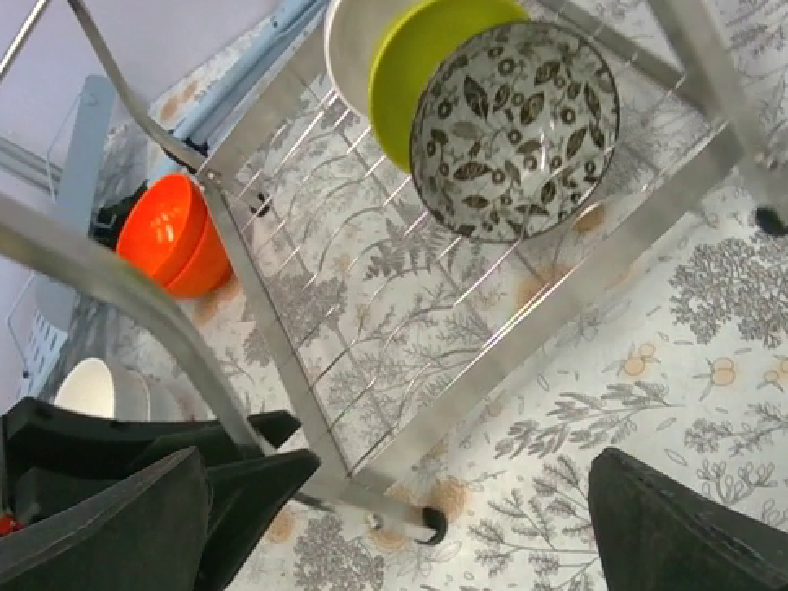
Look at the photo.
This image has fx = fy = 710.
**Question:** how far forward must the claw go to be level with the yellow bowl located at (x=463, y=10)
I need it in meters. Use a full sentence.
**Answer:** Ignoring sideways offset, the yellow bowl located at (x=463, y=10) is ahead of the fingertips along the gripper's axis by 0.320 meters.

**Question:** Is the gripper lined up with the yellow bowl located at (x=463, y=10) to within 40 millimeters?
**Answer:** no

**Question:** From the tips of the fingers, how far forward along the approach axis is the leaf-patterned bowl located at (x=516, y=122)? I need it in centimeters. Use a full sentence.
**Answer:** The forward distance from the fingertips along the gripper's axis to the leaf-patterned bowl located at (x=516, y=122) is 28.2 centimeters.

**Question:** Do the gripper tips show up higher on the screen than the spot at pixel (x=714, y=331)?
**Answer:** No.

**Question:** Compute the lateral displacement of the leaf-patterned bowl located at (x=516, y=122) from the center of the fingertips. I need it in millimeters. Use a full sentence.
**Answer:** Seen from the wrist camera, the leaf-patterned bowl located at (x=516, y=122) is offset from the fingertips by 66 millimeters right.

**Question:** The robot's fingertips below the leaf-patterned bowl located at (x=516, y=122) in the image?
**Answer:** Yes.

